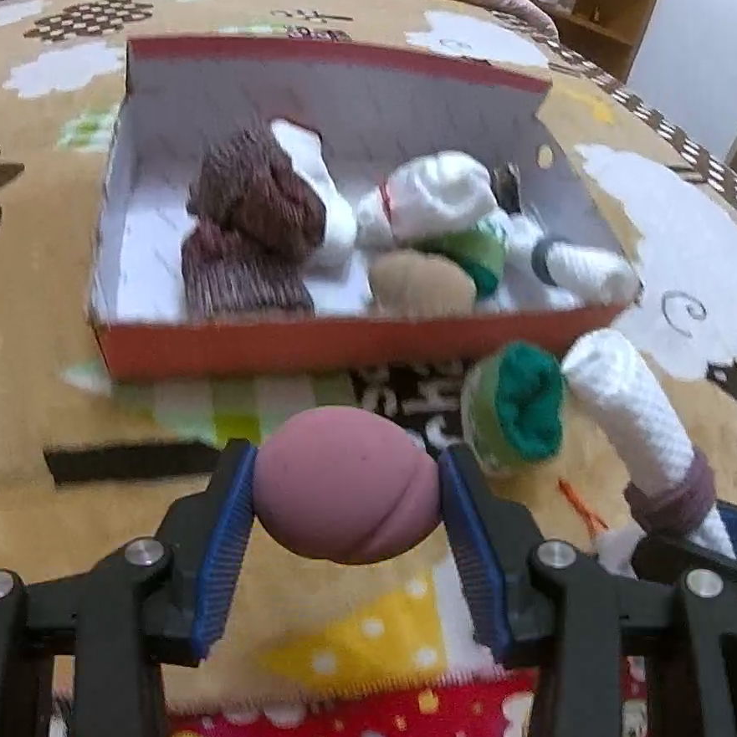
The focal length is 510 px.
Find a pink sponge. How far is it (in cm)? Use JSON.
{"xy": [345, 485], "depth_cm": 10.1}
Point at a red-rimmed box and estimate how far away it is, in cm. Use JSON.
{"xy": [381, 108], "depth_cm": 31.3}
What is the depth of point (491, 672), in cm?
17.0
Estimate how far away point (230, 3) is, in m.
0.747
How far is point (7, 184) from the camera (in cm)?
30.2
